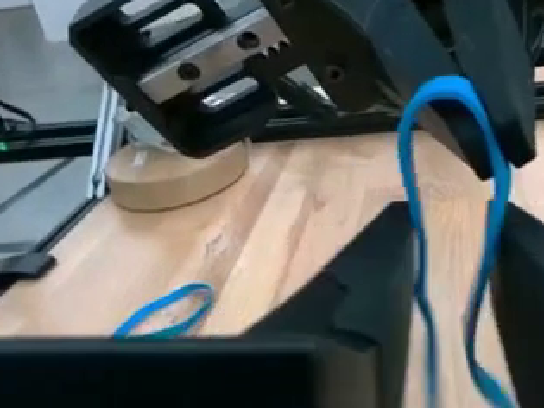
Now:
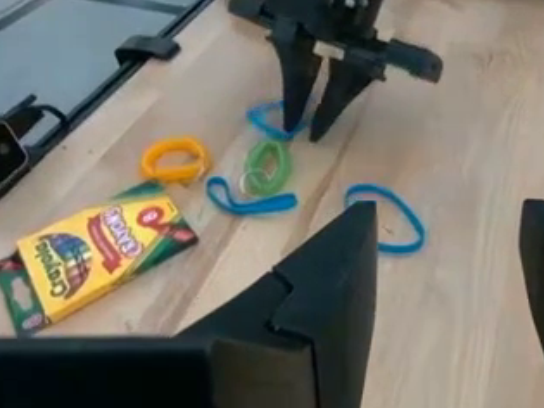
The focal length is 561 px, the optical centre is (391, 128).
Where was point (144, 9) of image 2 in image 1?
hidden
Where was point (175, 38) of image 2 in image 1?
[51, 251]
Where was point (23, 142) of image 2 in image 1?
out of view
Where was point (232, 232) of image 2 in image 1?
out of view
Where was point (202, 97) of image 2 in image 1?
[83, 312]
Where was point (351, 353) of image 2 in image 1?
on the gripper
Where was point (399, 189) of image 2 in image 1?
hidden
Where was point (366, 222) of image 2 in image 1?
on the gripper
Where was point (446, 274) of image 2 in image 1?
out of view
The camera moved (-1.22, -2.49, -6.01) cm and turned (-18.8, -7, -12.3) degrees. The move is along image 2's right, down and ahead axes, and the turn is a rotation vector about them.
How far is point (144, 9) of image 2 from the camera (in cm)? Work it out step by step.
Match in image 1: hidden, so can't triangulate
Depth: about 240.9 cm
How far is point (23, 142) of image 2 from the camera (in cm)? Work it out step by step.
Match in image 1: out of view, so can't triangulate
Depth: about 45.8 cm
